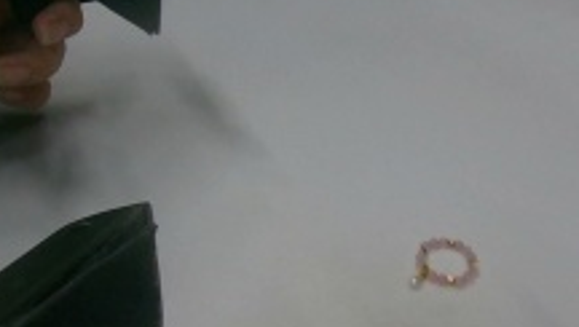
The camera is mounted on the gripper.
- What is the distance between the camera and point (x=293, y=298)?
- 9.5 inches
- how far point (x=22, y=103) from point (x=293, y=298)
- 7.4 inches
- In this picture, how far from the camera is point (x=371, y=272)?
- 9.7 inches
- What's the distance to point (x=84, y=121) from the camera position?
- 14.0 inches
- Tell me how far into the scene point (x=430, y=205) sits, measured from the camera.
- 10.9 inches
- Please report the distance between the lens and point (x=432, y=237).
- 10.2 inches
